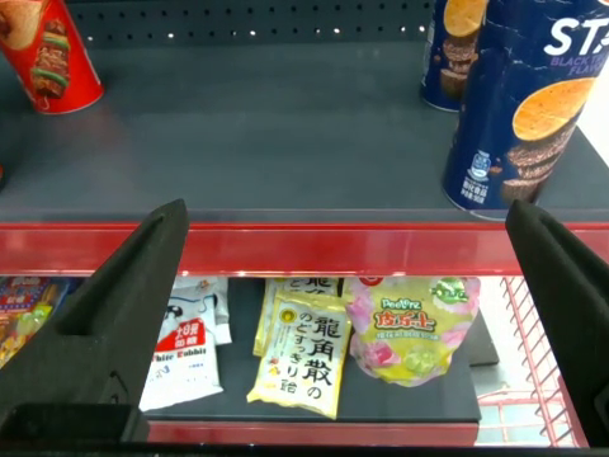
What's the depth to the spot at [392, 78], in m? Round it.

0.42

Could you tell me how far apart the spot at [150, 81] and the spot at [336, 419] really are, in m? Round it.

0.51

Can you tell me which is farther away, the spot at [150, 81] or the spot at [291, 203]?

spot at [150, 81]

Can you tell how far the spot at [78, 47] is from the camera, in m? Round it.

0.38

